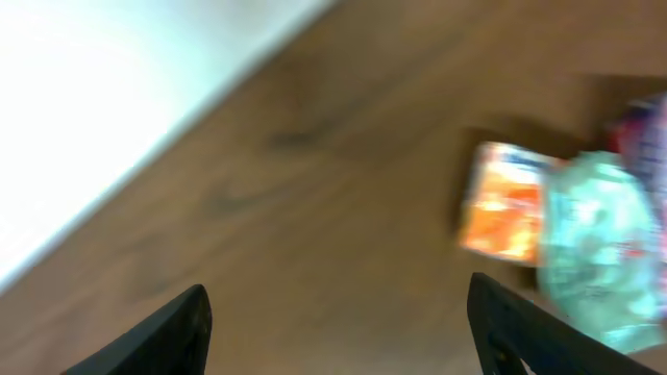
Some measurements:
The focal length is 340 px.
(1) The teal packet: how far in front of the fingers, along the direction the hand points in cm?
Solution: 8.0 cm
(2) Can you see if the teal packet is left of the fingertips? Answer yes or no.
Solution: no
